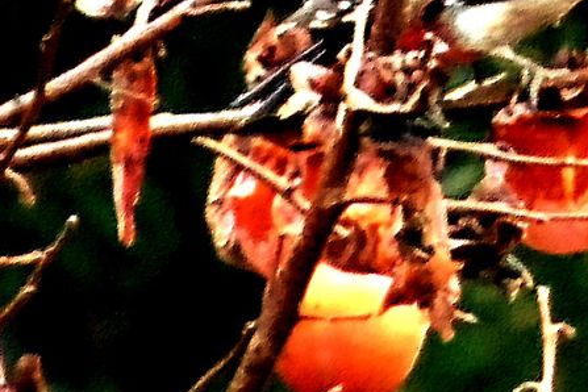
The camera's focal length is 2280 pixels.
I need to know which of the withered leaf near 130,136 and the spot at pixel 23,69 is farther from the camera.
The spot at pixel 23,69.
Please verify whether the lens is less than 10 feet from the spot at pixel 161,166. True or false?
True.
Could you check if the spot at pixel 207,79 is closer to the camera than 10 feet? True or false?
True.
How far off is the spot at pixel 478,7 from whoever took this picture? I need it in feet.
Roughly 4 feet.
